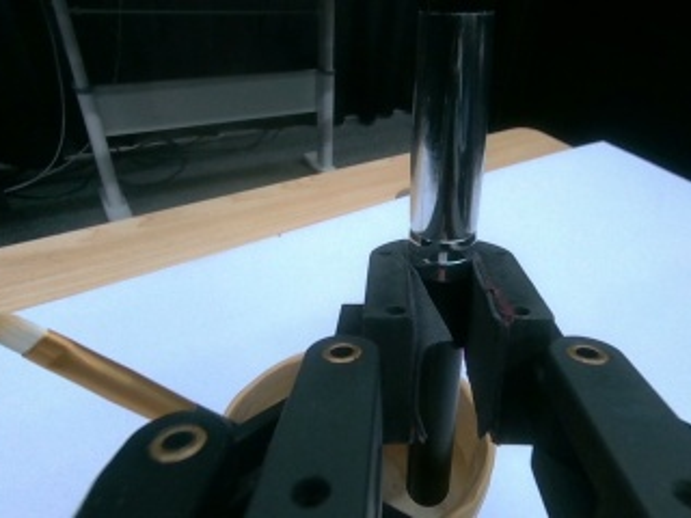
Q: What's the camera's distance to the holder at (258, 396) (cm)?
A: 12.3 cm.
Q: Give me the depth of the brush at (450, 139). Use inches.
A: 3.3 in.
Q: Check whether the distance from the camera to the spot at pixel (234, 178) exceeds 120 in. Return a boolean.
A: False
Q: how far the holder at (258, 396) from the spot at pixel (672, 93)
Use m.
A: 0.970 m.
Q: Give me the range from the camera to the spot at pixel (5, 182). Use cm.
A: 163.1 cm.
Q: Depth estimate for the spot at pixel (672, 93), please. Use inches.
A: 31.2 in.
